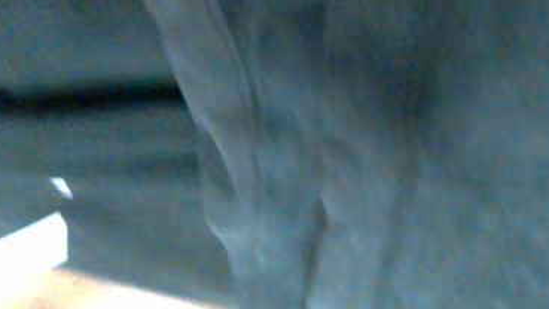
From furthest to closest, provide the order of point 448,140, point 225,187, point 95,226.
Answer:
1. point 95,226
2. point 225,187
3. point 448,140

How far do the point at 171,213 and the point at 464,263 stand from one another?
108mm

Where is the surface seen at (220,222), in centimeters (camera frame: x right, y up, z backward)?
(-1.9, -2.4, -17.4)

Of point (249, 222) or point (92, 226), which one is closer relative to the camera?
point (249, 222)

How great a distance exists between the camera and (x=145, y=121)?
163 millimetres

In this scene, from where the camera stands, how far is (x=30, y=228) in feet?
0.705

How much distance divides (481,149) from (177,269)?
0.132 metres

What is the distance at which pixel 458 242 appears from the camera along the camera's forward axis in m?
0.158

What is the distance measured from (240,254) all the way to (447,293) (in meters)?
0.077

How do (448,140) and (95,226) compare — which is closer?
(448,140)

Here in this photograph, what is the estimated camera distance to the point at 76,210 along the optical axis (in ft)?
0.649

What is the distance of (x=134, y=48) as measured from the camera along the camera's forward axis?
6.09 inches

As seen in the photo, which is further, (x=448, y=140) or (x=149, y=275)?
(x=149, y=275)

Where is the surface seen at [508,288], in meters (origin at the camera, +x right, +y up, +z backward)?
(0.082, -0.047, -0.160)

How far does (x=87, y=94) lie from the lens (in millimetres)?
165

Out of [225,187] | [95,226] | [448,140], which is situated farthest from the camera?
[95,226]

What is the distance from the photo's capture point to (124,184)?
0.178 metres

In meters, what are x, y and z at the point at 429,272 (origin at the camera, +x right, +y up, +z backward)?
(0.055, -0.042, -0.166)

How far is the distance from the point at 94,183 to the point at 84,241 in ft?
0.136

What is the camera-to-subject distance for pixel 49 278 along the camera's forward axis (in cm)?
23.5

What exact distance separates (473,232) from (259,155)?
7.6 cm

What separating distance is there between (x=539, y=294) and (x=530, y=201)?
37 millimetres

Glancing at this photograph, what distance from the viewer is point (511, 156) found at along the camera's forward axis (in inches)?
5.62
